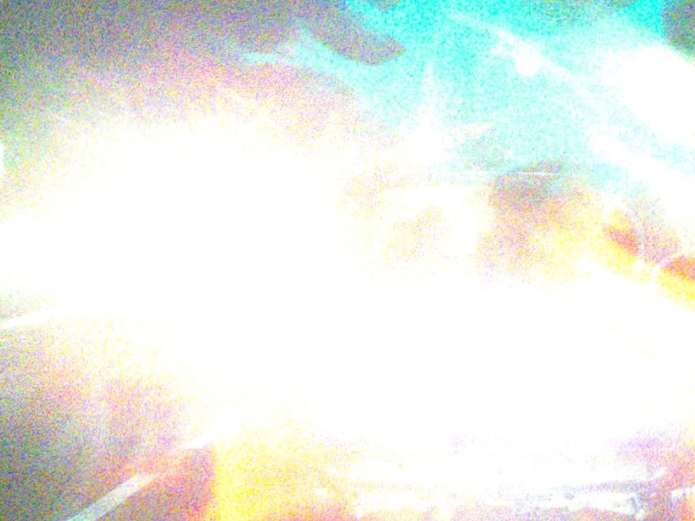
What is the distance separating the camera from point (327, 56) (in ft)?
38.5

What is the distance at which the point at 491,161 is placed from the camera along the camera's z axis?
11.9m

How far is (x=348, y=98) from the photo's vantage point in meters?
11.8

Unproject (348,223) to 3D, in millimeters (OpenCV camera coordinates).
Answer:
(5, -142, 11862)

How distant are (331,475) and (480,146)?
4.64 feet

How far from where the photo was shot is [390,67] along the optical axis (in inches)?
462

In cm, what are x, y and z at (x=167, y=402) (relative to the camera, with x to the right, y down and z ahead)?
(-70, 55, 1189)

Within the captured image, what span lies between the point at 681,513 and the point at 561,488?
1.58ft

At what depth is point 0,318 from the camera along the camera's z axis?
1416 inches

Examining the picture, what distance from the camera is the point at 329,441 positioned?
11832 mm

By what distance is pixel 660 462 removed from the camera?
11718mm

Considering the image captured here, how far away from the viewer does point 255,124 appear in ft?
38.9

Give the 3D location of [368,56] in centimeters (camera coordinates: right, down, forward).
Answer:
(8, -79, 1176)

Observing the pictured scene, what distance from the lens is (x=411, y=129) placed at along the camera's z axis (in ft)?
38.5

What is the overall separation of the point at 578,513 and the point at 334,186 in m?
1.59
